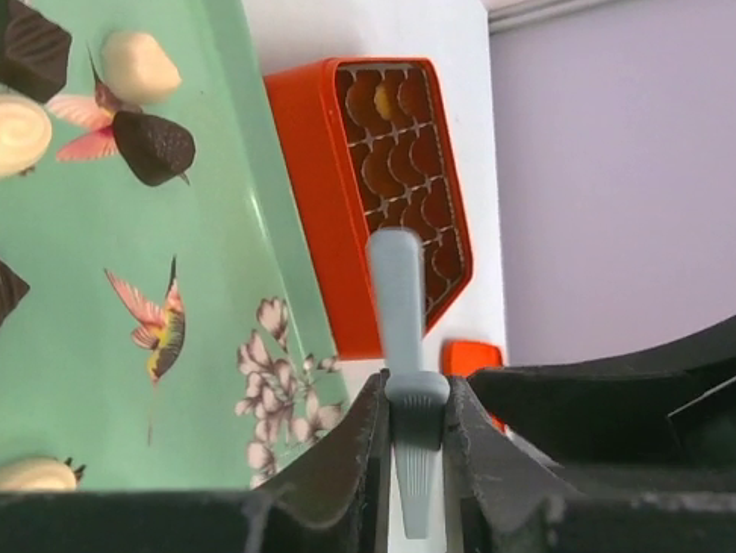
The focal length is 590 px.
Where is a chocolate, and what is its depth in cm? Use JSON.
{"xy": [20, 50], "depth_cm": 20.0}
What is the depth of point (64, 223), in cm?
22.5
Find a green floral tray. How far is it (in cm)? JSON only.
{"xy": [61, 385], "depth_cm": 22.0}
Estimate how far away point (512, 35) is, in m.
0.915
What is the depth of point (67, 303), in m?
0.224
